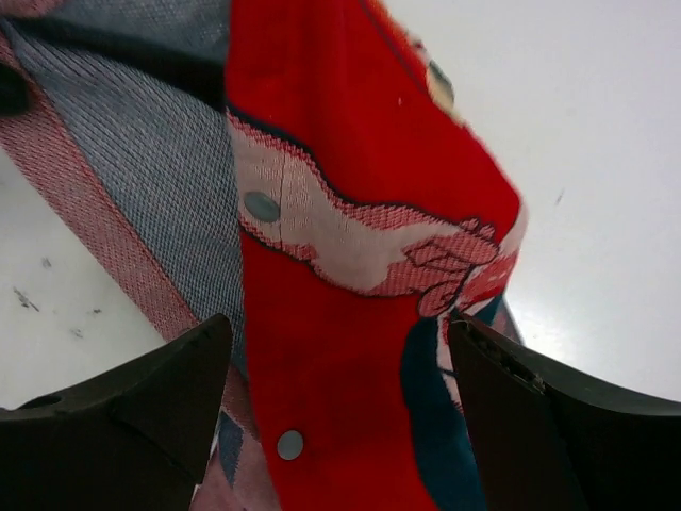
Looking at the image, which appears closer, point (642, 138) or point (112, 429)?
point (112, 429)

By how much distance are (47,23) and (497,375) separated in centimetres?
16.0

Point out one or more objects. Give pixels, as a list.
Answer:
- red pillowcase [319,160]

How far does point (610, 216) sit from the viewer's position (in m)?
0.328

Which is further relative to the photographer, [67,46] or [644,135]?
[644,135]

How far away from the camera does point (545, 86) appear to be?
341 millimetres

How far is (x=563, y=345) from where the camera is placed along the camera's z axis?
12.63 inches

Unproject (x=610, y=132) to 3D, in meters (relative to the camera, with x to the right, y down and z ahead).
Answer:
(0.218, -0.106, 0.335)

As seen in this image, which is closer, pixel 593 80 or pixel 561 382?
pixel 561 382

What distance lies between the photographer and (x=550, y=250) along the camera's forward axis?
1.076 feet

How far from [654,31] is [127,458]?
1.514ft

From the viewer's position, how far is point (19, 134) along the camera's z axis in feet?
0.438

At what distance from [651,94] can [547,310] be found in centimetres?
19.9

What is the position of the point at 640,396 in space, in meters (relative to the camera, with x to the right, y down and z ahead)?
(0.056, 0.025, 0.078)

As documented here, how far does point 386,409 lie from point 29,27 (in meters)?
0.207

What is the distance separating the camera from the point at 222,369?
138 millimetres

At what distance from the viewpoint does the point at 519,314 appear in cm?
32.5

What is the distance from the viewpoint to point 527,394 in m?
0.087
